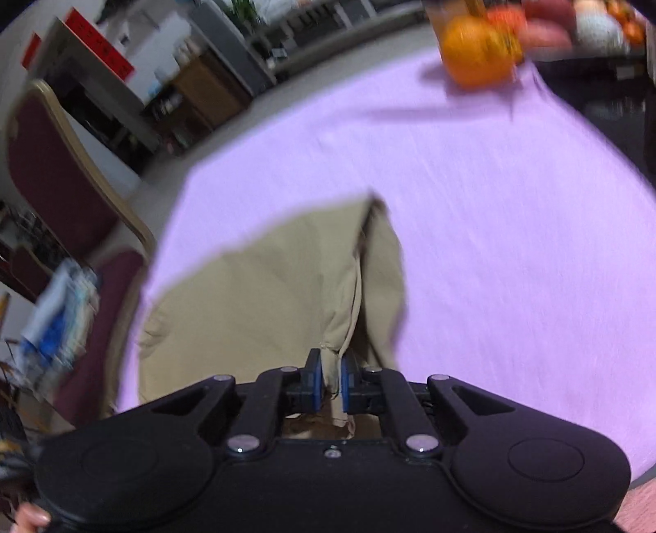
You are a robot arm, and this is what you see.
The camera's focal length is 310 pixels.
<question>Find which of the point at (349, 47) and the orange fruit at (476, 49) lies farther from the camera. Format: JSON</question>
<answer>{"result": "point at (349, 47)"}</answer>
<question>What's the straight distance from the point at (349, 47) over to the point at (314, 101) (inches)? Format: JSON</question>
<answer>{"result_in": 73.3}</answer>
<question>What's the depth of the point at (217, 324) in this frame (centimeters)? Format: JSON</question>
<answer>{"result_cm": 22.6}</answer>
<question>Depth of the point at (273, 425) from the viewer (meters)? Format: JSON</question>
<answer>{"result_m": 0.064}</answer>
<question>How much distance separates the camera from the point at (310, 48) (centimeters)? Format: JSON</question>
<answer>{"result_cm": 168.0}</answer>
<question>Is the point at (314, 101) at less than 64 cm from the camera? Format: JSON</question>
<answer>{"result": true}</answer>
